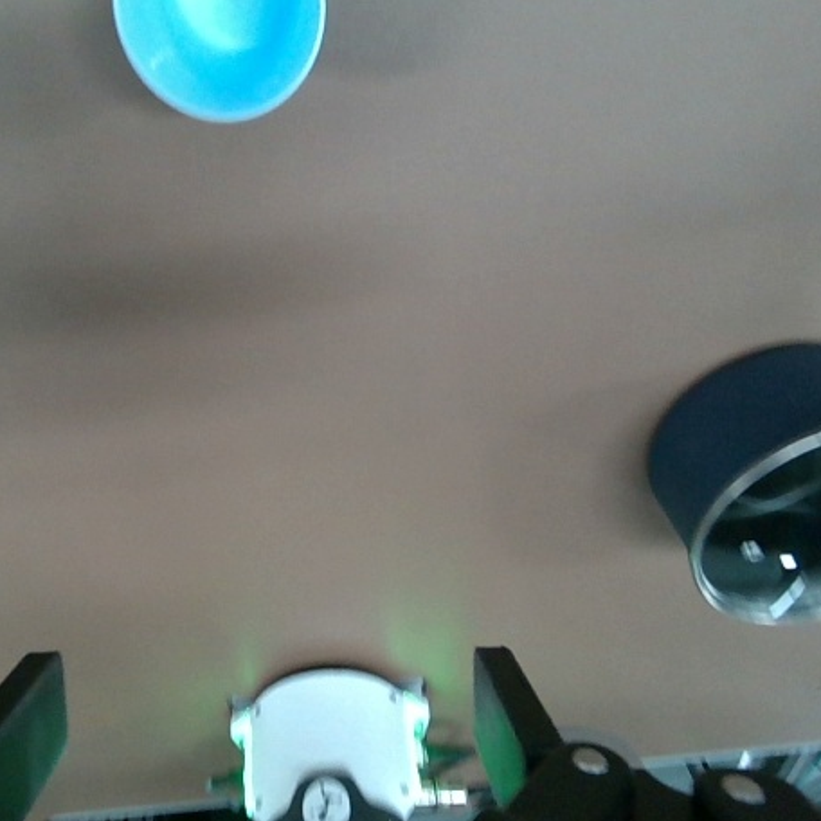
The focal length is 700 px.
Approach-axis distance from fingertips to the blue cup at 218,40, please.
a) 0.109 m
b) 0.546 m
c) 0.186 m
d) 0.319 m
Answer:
c)
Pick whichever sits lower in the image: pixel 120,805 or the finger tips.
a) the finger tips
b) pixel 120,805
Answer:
b)
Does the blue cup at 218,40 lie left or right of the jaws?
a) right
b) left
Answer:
b)
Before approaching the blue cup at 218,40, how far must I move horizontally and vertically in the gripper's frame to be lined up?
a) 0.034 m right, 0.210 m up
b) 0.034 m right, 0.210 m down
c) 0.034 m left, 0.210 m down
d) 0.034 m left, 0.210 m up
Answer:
d)
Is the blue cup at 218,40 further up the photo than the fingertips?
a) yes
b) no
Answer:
a)
